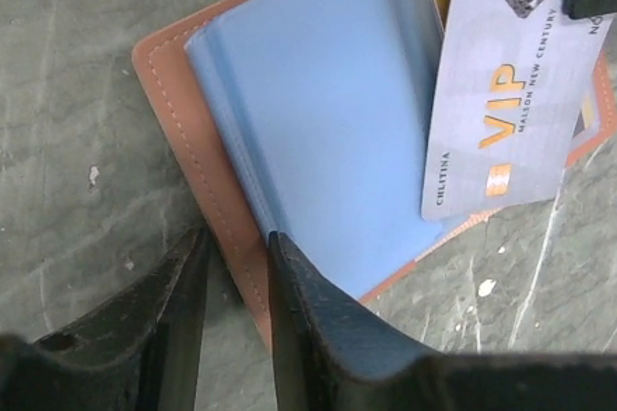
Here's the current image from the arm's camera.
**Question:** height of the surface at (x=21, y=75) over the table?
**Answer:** 0.0 cm

